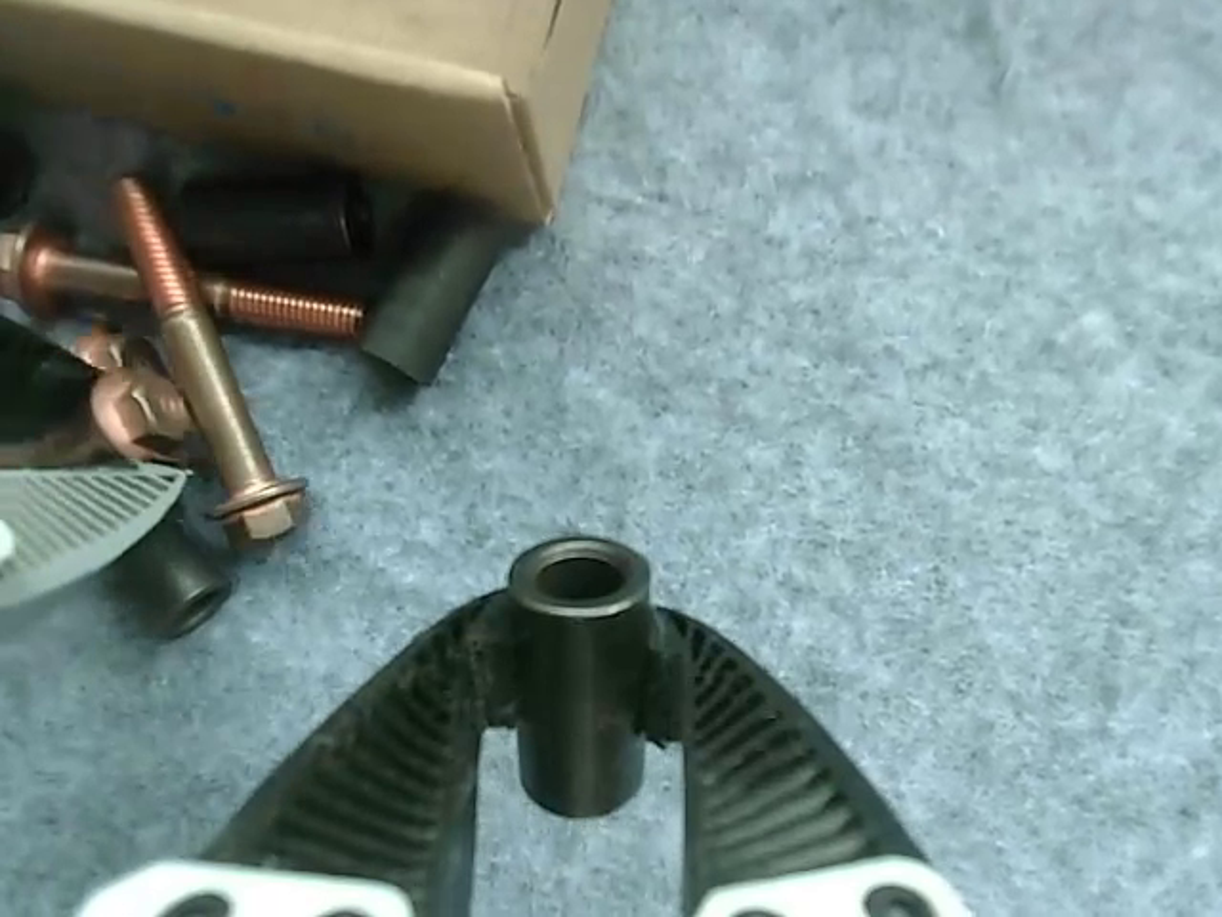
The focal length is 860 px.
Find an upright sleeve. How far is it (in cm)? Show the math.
Position in the image: (577, 717)
Opposite edges: (579, 536), (595, 817)
Apparent size = √((595 − 579)² + (817 − 536)²) = 281 px
Actual size ≈ 3.9 cm
Distance = focal length × actual size ÷ apparent size = 860 × 3.9 ÷ 281 = 11.9 cm
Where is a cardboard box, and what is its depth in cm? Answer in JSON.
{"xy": [384, 86], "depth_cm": 13.6}
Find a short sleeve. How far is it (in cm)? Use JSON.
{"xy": [182, 591], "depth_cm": 16.7}
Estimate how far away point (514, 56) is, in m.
0.135
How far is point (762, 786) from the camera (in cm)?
9.0
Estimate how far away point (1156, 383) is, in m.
0.180
